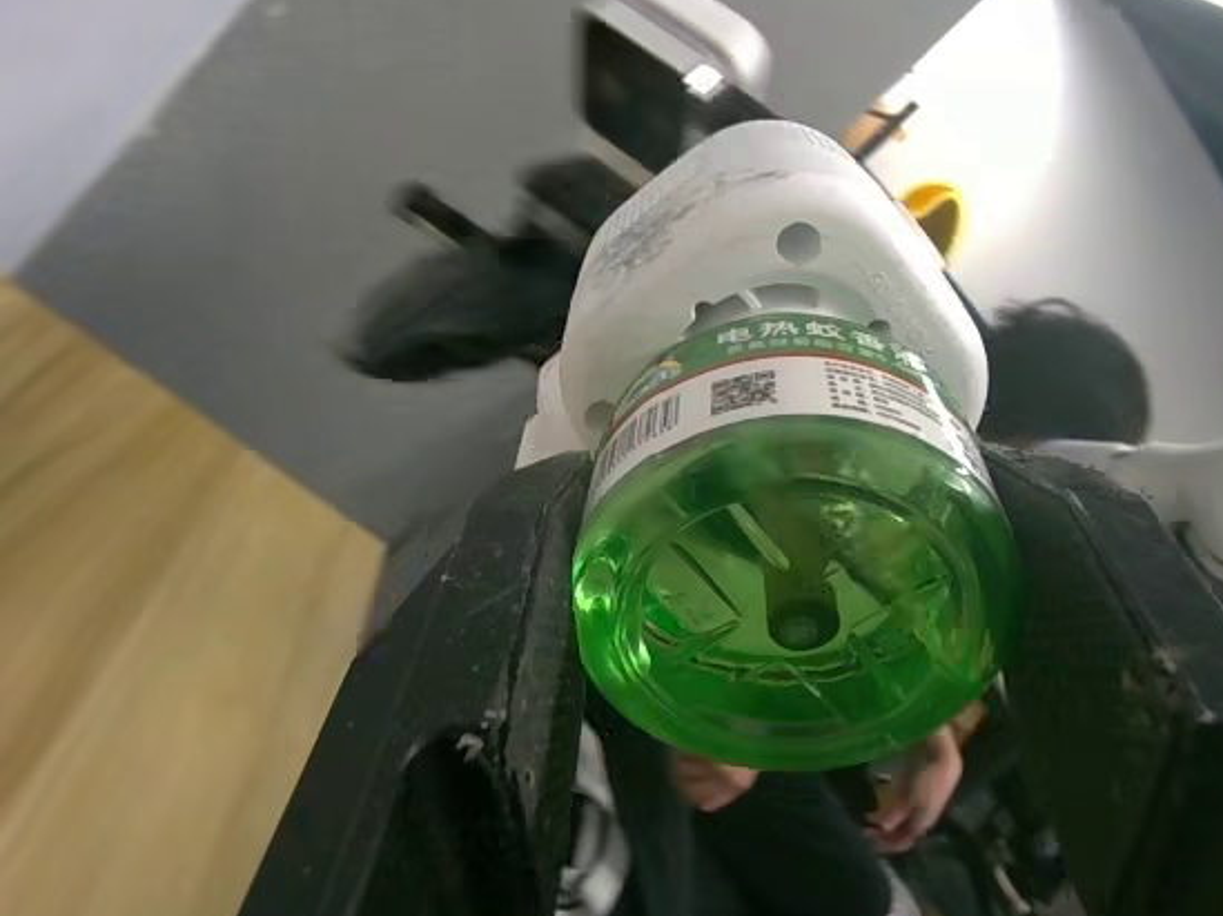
[request] Distance of the small green bottle from the lens, in centimetres? Round it. Leave out the unit.
[reply] 8
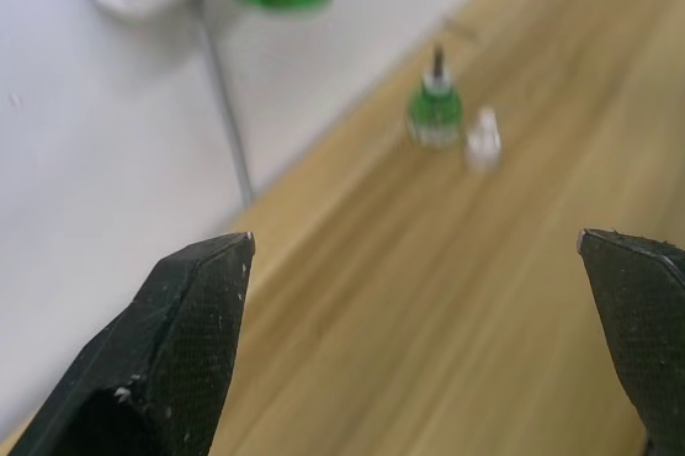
[request] Distance of the small green bottle at pixel (435, 106) from the lens, in centimetres? Round it. Leave out the unit.
[reply] 40
